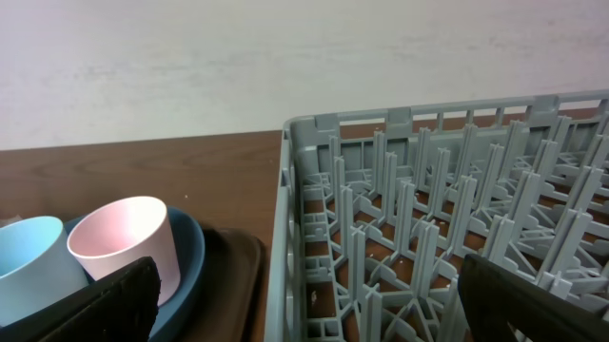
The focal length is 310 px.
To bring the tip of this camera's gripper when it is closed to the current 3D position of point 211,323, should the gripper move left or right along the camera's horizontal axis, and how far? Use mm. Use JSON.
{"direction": "left", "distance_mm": 77}

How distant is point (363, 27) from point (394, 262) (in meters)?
0.401

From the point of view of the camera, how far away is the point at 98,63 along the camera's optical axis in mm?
560

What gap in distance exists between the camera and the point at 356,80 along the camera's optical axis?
562 millimetres

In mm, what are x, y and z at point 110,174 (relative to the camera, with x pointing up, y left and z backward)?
(-8, 325, -522)

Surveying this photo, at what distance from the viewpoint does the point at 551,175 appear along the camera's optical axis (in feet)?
1.291

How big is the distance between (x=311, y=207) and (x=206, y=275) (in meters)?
0.146

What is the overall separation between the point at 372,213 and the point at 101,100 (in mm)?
557

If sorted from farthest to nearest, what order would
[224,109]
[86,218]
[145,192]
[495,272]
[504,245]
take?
1. [224,109]
2. [145,192]
3. [86,218]
4. [504,245]
5. [495,272]

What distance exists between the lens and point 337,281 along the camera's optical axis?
0.928 ft

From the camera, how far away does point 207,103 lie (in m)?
0.591

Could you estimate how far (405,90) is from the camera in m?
0.569

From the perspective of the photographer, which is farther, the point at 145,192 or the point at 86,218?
the point at 145,192

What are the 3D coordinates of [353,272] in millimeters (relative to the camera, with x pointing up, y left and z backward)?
(-79, -40, -238)

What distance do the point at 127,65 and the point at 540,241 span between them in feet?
2.183

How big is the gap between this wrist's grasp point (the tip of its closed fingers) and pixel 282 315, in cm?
7.7

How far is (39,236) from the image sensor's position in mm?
269

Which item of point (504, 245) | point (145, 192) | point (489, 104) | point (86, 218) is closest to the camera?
point (504, 245)

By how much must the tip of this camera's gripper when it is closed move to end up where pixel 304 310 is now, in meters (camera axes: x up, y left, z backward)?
(-0.079, -0.002, -0.154)

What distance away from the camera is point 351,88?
1.868ft

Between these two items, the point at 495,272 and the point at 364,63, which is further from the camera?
the point at 364,63

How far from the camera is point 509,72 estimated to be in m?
0.553

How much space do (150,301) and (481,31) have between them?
2.034 ft

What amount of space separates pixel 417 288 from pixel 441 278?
4.0 cm

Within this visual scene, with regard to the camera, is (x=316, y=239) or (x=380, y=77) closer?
(x=316, y=239)

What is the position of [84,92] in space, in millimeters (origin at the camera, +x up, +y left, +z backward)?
(148, 417, -587)

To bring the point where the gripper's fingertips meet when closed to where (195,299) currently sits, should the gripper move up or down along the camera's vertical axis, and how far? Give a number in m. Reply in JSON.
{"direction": "down", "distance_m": 0.076}
